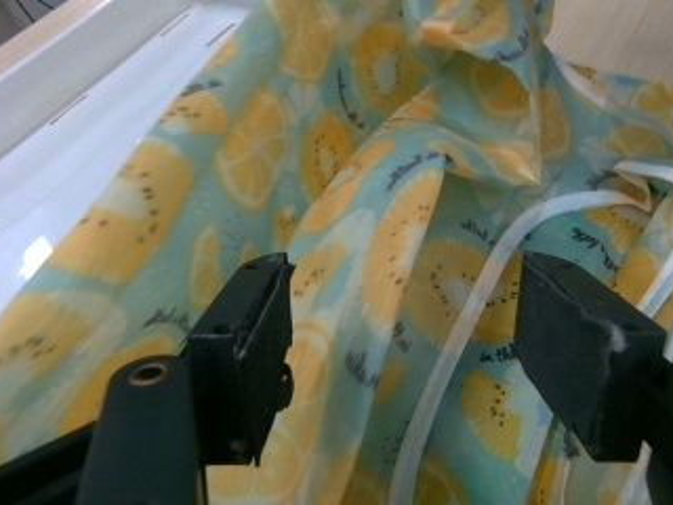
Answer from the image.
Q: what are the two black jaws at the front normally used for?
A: they're used for gripping and picking things up.
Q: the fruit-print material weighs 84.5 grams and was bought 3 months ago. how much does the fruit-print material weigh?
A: it weighs 84.5 grams.
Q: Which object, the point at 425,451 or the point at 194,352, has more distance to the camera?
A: The point at 425,451, it's more distant.
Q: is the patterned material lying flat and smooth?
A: no, it's crumpled and full of folds.
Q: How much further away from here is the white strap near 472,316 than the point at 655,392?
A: 114 mm.
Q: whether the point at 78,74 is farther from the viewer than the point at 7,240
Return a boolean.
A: True
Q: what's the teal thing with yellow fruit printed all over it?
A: it's a thin, crumpled piece of printed material with white trim.
